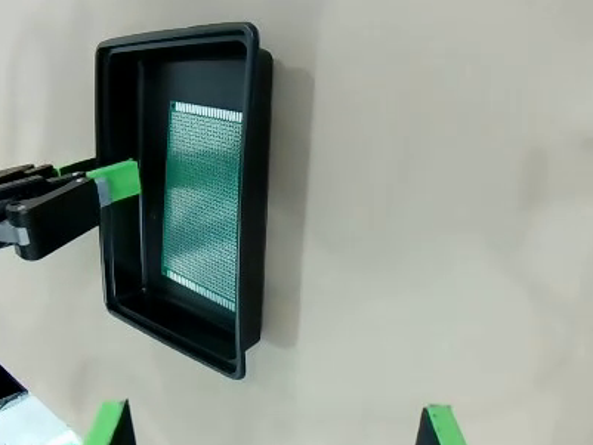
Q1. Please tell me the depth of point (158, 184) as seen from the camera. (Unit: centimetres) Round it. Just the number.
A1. 35

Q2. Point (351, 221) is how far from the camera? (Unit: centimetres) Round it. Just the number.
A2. 26

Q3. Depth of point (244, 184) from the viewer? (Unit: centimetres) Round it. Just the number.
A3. 26

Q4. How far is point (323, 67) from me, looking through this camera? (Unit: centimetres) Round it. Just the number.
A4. 26

